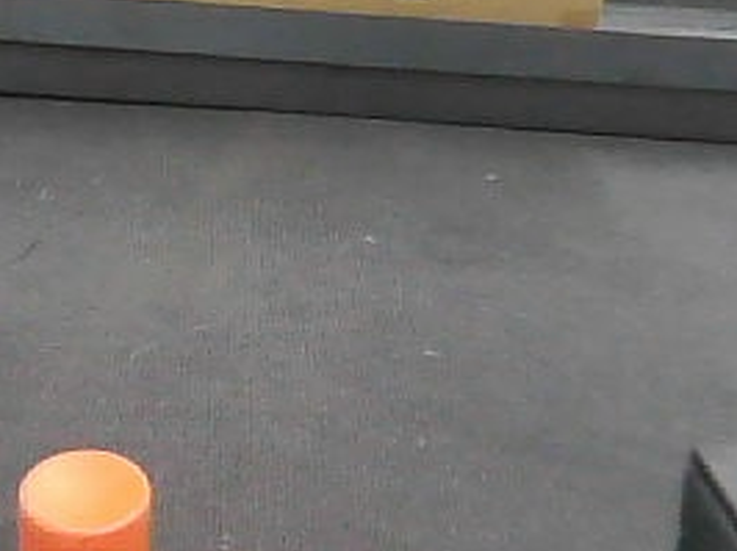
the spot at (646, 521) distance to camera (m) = 0.615
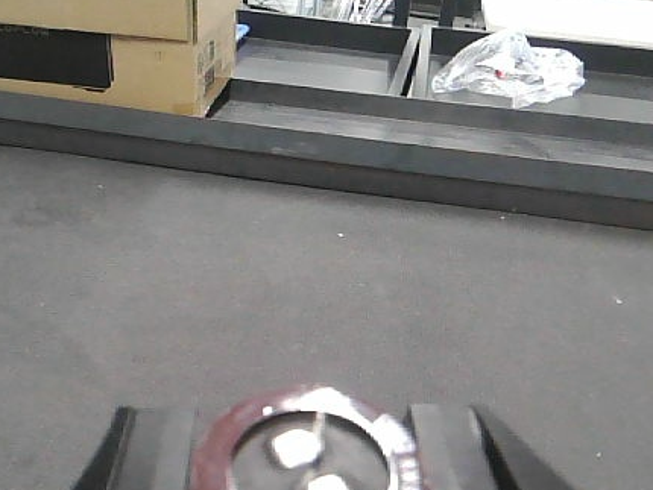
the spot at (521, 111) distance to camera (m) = 1.191
